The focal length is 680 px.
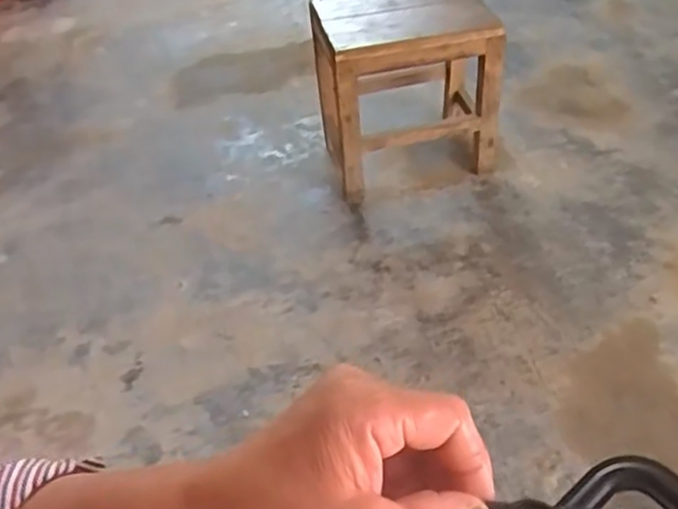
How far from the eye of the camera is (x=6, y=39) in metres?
1.736

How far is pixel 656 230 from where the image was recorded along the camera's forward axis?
42.50 inches

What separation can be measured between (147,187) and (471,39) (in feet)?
2.032

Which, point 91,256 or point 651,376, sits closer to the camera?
point 651,376

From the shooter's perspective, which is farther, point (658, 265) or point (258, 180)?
point (258, 180)

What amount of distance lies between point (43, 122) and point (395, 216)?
2.580ft

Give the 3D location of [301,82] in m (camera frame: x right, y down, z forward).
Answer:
(-0.078, -0.368, 1.462)

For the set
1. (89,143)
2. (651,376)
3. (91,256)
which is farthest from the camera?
(89,143)

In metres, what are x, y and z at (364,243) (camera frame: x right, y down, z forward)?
(0.043, -0.019, 1.111)

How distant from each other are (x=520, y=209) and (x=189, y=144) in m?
0.631

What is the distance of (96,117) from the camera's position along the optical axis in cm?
144.0

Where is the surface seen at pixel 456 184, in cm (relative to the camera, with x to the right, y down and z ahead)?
(21.0, -12.5, 119.9)

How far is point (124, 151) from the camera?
132.1cm

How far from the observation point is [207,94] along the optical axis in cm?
148.2

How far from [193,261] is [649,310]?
0.706m

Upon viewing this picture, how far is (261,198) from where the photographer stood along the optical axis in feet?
4.057

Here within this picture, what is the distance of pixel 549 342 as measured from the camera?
0.956 meters

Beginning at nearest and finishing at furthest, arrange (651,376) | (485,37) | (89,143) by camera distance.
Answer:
1. (651,376)
2. (485,37)
3. (89,143)

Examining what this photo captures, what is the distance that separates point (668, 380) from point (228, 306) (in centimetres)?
63.6

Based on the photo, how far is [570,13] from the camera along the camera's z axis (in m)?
1.592

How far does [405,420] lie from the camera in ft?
0.887

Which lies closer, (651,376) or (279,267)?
(651,376)

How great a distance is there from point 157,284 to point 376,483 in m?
0.869
